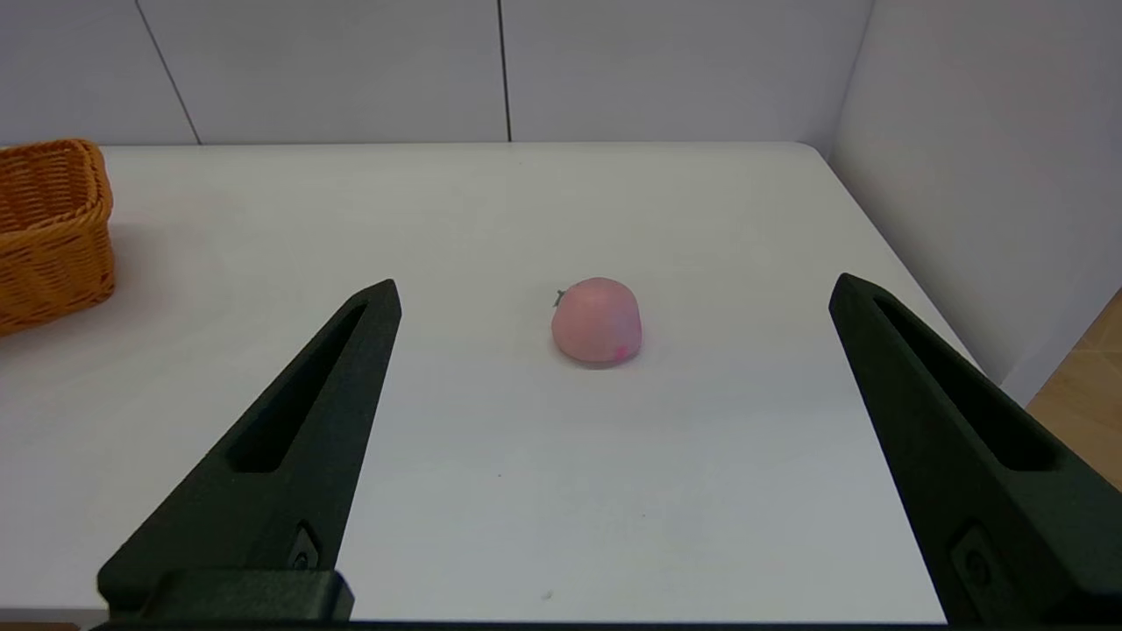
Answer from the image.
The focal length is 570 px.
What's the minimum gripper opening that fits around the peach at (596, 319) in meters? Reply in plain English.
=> About 0.063 m across.
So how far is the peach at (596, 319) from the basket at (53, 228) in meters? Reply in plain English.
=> Roughly 0.410 m.
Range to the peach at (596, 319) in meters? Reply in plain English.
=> Its depth is about 0.380 m.
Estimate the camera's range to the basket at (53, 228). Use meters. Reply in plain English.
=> 0.419 m.
